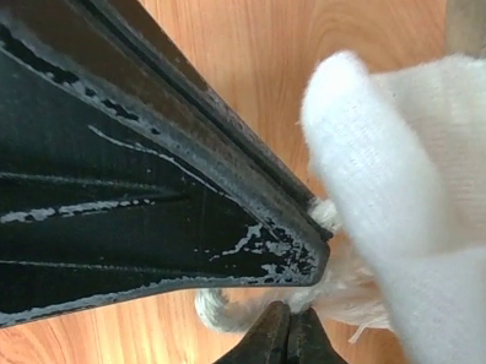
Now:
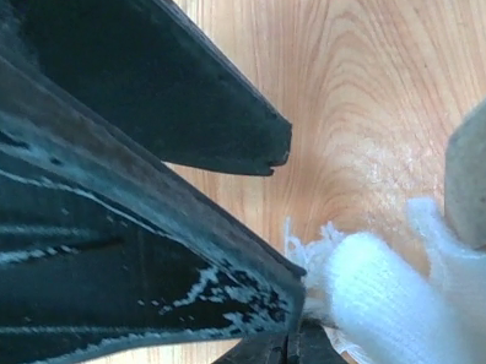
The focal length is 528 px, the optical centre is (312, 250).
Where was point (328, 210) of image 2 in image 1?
hidden
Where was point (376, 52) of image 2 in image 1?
out of view
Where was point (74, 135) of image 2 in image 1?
moved
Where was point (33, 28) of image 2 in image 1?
out of view
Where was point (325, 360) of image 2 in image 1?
on the gripper
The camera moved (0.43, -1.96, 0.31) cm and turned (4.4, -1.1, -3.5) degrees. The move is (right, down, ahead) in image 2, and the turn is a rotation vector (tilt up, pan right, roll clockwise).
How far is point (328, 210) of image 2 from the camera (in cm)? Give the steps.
Same point in image 1: hidden, so can't triangulate
Depth by eye ≈ 18.7 cm
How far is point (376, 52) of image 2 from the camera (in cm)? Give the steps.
Same point in image 1: out of view, so can't triangulate
Depth by eye ≈ 18.5 cm
